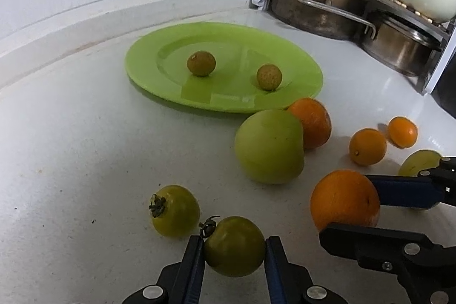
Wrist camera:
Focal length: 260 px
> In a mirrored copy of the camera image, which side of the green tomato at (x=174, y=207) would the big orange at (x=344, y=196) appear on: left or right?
Left
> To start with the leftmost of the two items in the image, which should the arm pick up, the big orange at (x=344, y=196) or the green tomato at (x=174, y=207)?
The green tomato
